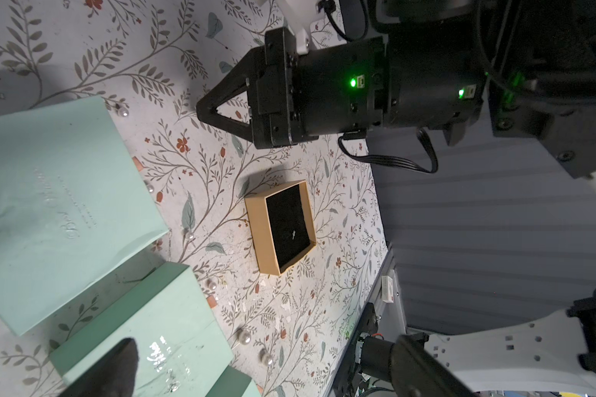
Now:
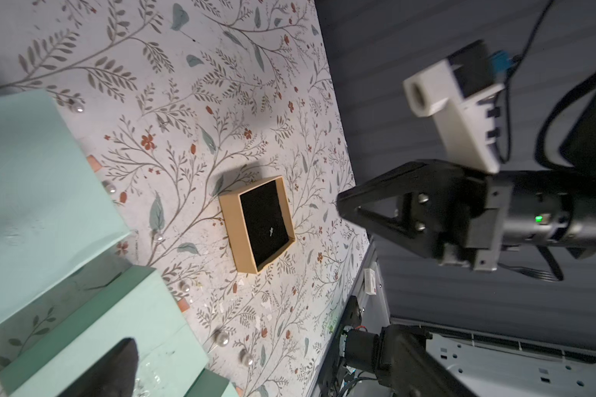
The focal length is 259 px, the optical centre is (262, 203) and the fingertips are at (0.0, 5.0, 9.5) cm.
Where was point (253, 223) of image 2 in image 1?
[277, 226]
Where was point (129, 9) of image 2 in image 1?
[169, 19]
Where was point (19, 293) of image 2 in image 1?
[72, 283]
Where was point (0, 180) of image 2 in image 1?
[61, 178]
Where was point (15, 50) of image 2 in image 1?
[72, 58]
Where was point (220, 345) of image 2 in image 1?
[242, 343]
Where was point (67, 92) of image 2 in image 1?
[114, 97]
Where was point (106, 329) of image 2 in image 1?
[144, 320]
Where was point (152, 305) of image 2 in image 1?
[185, 300]
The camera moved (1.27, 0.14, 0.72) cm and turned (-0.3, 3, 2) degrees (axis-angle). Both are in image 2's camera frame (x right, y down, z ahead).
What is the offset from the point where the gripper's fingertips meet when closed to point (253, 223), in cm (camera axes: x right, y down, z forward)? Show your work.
Same point in image 1: (277, 226)
Lens distortion: small
With the camera's turn undone = (277, 226) rotated by (0.3, -3, -2) degrees = (264, 224)
Shift in x = 264 - 253 = 11 px
Pixels from centre = 264 - 262 = 2 px
Depth = (focal length * move right - pixels from centre * move ahead) / shift = (259 * 1.27 - 2 * 0.72) / 11 = (328.93 - 1.44) / 11 = 327.49 / 11 = 29.8 cm
Right of the camera = (x - centre x) * depth / focal length = (253 - 262) * 29.8 / 259 = -1.0 cm
Down from the camera = (y - centre y) * depth / focal length = (223 - 203) * 29.8 / 259 = 2.3 cm
From the fingertips = (right, down, depth) - fingertips = (-1.0, 2.3, 29.8) - (0.0, 5.0, 9.5) = (-1.0, -2.7, 20.3) cm
Between the fingers? no
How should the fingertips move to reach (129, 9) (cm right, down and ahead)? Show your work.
Same point in image 1: (169, 19)
Lens distortion: small, but non-square pixels can throw off triangulation
Depth ~ 22.2 cm
Right of the camera ~ -11.5 cm
Down from the camera ~ -15.7 cm
From the fingertips = (right, down, depth) - fingertips = (-11.5, -15.7, 22.2) - (0.0, 5.0, 9.5) = (-11.5, -20.7, 12.7) cm
Between the fingers? no
